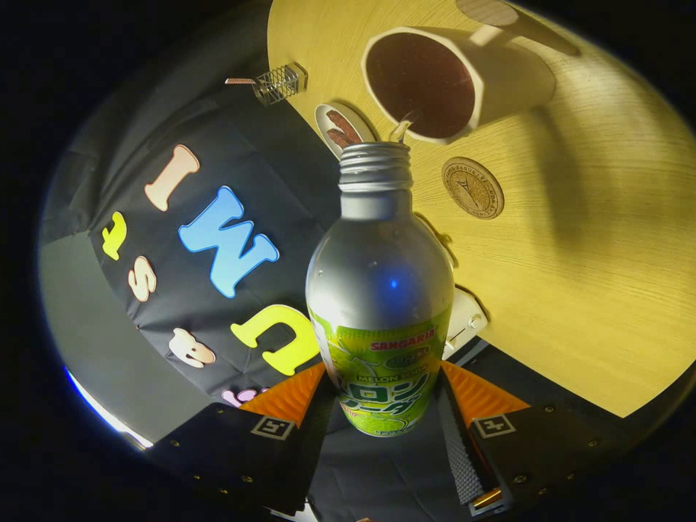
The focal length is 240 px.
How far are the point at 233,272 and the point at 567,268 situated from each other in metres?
0.935

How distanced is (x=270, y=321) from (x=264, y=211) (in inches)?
17.99

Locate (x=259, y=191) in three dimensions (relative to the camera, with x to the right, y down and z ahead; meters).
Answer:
(-0.319, -0.282, 0.772)

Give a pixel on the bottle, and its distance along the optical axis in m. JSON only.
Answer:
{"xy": [380, 290], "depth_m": 0.076}

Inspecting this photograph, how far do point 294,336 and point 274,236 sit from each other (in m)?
0.427

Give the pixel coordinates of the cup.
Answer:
(451,84)

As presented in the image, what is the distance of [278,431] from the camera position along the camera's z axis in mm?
63

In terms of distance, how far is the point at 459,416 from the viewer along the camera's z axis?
70mm

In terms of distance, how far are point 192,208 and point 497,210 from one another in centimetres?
96.4

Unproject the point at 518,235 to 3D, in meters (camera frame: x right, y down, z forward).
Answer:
(0.225, -0.043, 0.259)

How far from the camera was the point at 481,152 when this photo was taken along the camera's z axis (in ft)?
0.700

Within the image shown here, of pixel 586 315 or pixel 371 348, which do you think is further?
pixel 586 315

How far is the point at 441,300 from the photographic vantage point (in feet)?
0.270

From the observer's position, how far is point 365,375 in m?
0.089

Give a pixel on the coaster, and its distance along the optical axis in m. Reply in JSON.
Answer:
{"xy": [472, 188], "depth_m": 0.273}

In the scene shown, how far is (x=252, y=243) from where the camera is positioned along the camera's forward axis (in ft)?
2.640

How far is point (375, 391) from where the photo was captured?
0.094 metres

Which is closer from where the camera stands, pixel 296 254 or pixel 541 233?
pixel 541 233

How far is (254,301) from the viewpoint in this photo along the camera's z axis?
841 mm

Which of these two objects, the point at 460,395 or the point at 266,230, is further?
the point at 266,230
